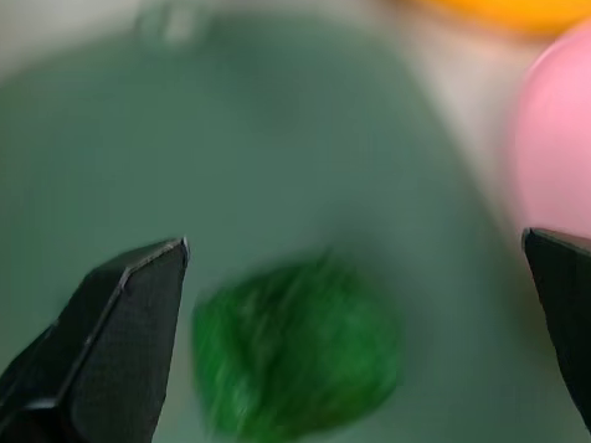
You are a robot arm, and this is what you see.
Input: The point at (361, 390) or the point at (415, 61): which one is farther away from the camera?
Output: the point at (415, 61)
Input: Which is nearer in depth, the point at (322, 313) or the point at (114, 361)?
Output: the point at (114, 361)
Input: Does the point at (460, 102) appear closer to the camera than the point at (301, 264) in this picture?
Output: no
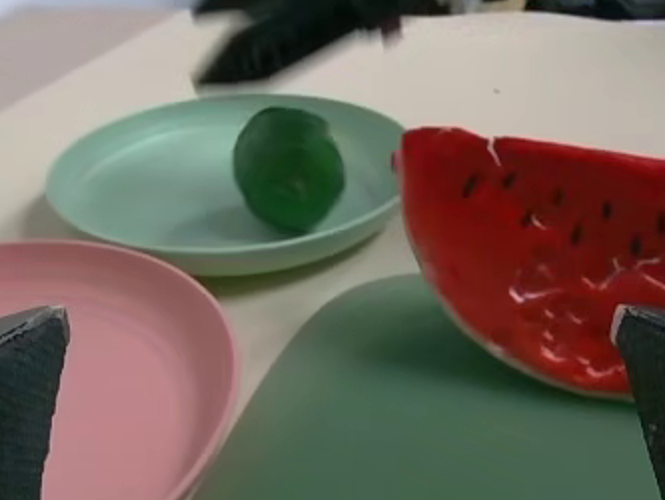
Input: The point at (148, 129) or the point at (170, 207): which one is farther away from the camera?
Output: the point at (148, 129)
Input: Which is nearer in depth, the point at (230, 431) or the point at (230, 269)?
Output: the point at (230, 431)
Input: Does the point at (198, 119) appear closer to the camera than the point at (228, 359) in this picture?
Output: no
